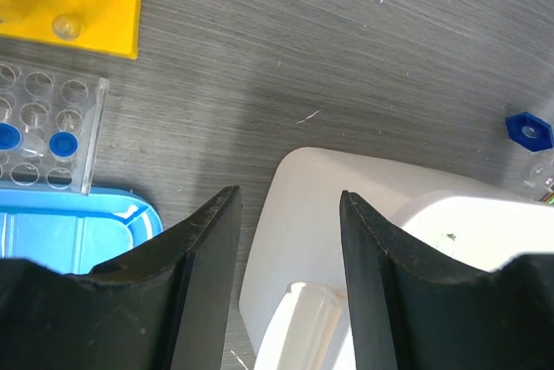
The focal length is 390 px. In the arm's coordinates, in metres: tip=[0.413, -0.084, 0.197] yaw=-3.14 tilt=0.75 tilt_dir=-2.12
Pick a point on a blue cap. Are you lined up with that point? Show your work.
Blue cap: pixel (2, 135)
Going straight down, the gripper lands at: (190, 117)
Offset right in the picture ~ -0.108 m
Offset up in the picture ~ 0.010 m (measured in the arm's xy plane; from this camera angle, the point appears below the landing spot)
Picture right, in the arm's axes = (cos(yaw), sin(yaw)) = (cos(-3.14), sin(-3.14)) = (-1.000, -0.002)
Picture up, in the arm's axes = (-sin(yaw), cos(yaw)) = (0.002, -1.000)
Move = offset right * picture right + offset up * picture up = -0.108 * (-1.000, -0.002) + 0.010 * (0.002, -1.000) = (0.108, -0.010) m
New position = tip + move = (0.413, -0.084) + (0.108, -0.010) = (0.521, -0.094) m
Distance to move = sqrt(0.108**2 + (-0.010)**2) = 0.108 m
Lined up (within 0.02 m)? 0.108 >= 0.02, so no
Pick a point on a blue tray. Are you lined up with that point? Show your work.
Blue tray: pixel (66, 231)
Going straight down, the gripper lands at: (190, 117)
Offset right in the picture ~ -0.095 m
Offset up in the picture ~ -0.078 m
Picture right, in the arm's axes = (cos(yaw), sin(yaw)) = (cos(-3.14), sin(-3.14)) = (-1.000, -0.002)
Picture up, in the arm's axes = (-sin(yaw), cos(yaw)) = (0.002, -1.000)
Move = offset right * picture right + offset up * picture up = -0.095 * (-1.000, -0.002) + (-0.078) * (0.002, -1.000) = (0.095, 0.078) m
New position = tip + move = (0.413, -0.084) + (0.095, 0.078) = (0.508, -0.006) m
Distance to move = sqrt(0.095**2 + 0.078**2) = 0.123 m
Lined up (within 0.02 m)? 0.123 >= 0.02, so no
